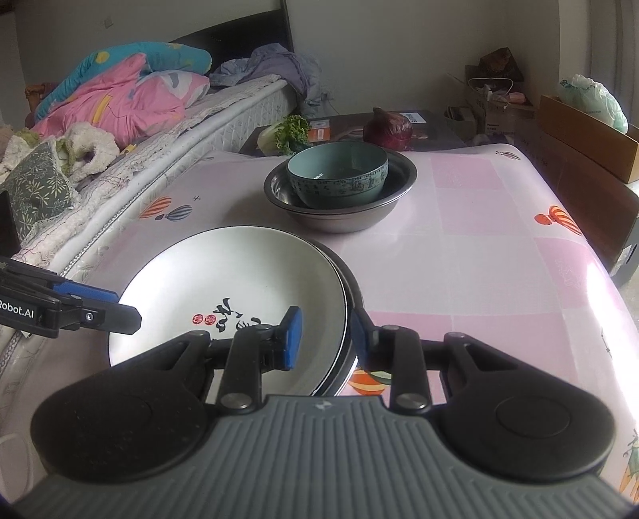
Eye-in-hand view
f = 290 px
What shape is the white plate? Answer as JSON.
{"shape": "round"}
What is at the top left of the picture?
It is a bed with bedding piled on it.
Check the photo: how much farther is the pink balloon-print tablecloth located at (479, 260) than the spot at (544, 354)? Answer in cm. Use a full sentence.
The range offset of the pink balloon-print tablecloth located at (479, 260) beyond the spot at (544, 354) is 9.0 centimeters.
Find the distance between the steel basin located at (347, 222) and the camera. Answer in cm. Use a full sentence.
The distance between the lens and the steel basin located at (347, 222) is 29.2 centimeters.
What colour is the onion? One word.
Purple
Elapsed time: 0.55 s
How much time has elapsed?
The elapsed time is 0.55 s.
